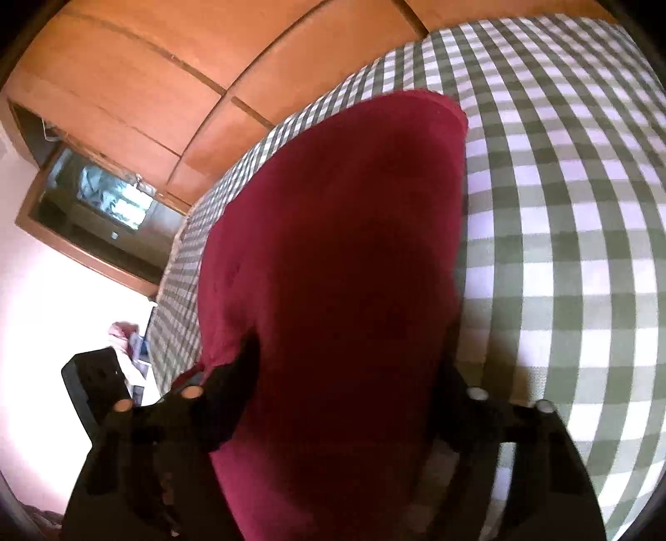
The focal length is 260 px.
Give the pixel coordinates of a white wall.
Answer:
[50,311]

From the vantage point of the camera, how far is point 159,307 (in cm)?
52.7

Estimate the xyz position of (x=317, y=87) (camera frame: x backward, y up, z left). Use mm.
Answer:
(-362, 338, 28)

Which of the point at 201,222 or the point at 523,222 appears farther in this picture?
the point at 201,222

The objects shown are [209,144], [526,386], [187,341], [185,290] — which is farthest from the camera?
[209,144]

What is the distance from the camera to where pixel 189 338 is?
0.300m

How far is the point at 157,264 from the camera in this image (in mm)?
3291

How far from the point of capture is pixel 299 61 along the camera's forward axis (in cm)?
31.2

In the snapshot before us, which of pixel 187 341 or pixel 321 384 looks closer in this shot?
pixel 321 384

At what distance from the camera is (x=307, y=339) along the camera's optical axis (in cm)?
8.9

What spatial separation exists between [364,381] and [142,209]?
407.7 centimetres

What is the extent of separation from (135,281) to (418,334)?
8.787 feet

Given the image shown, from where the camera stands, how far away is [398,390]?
3.20 inches

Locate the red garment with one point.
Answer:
(333,249)

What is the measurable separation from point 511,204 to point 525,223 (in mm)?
12

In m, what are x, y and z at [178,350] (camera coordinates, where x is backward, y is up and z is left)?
(-0.321, -0.104, 0.227)

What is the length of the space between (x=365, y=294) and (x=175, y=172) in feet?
3.161

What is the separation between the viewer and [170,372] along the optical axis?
1.082 feet

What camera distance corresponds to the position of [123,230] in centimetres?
283.8

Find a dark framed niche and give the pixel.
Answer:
(103, 204)

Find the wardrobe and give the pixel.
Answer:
[145,62]

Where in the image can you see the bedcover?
[562,208]
